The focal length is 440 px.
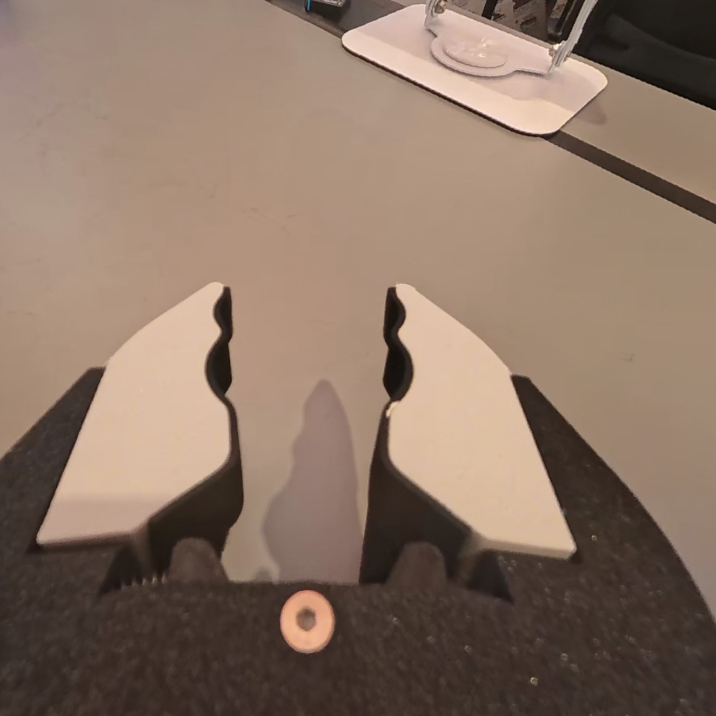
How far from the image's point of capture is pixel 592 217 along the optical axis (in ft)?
1.033

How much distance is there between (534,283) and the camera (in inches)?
10.72

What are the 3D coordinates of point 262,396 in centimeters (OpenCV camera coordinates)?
(-4.7, 1.6, 20.5)

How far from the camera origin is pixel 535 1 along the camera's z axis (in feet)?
4.545

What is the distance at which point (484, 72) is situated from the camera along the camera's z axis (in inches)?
15.48

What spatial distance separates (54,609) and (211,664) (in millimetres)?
22

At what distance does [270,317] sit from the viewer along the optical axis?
0.228 m

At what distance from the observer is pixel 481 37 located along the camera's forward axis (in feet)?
1.427

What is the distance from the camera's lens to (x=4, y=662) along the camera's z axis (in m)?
0.047

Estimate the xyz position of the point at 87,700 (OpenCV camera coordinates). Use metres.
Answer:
(-0.027, 0.033, 0.043)

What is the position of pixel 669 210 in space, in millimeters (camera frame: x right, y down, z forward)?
(219, -111, 333)

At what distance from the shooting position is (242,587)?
0.176 feet

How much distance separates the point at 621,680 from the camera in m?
0.055
